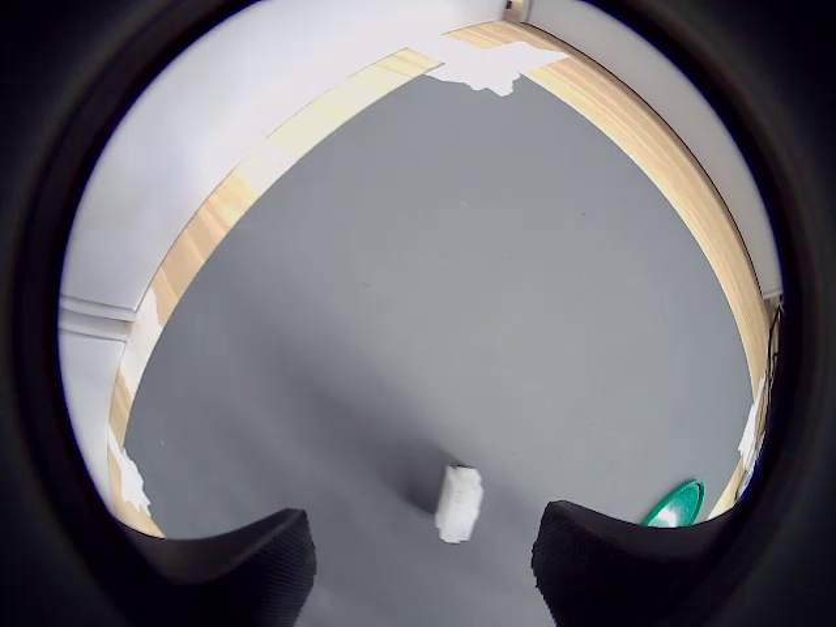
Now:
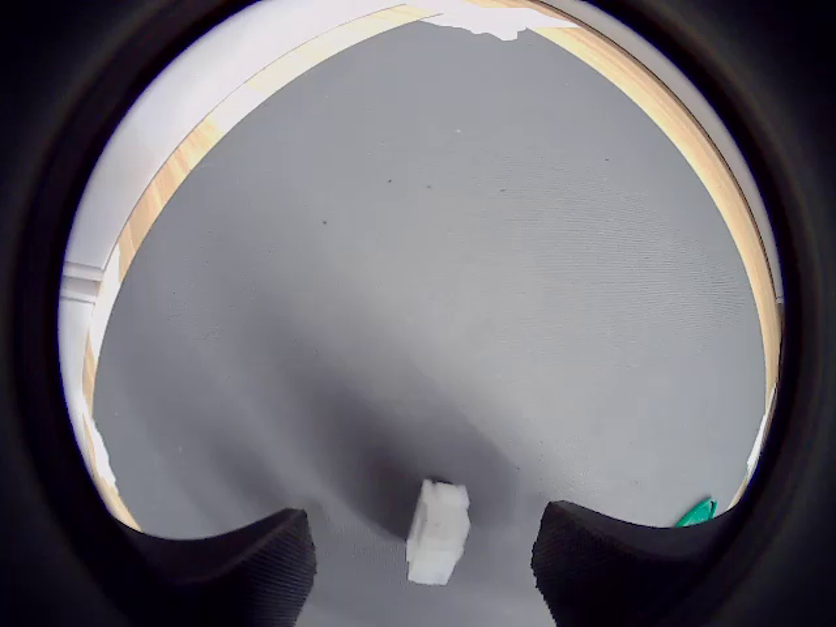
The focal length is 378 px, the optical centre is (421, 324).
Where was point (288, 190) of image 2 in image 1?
[330, 256]
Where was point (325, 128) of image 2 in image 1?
[354, 201]
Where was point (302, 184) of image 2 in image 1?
[342, 252]
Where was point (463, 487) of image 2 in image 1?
[476, 470]
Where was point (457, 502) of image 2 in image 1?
[474, 477]
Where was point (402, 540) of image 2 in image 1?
[430, 514]
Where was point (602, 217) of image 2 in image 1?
[572, 266]
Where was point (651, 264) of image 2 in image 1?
[613, 298]
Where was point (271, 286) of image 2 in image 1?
[326, 333]
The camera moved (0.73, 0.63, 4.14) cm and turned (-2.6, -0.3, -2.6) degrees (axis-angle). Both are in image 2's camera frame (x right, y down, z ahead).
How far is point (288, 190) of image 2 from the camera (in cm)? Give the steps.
Same point in image 1: (330, 256)
Lens distortion: too large to triangulate
Depth: about 10.0 cm
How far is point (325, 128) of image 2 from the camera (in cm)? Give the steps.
Same point in image 1: (354, 201)
Lens distortion: too large to triangulate
Depth: about 10.1 cm
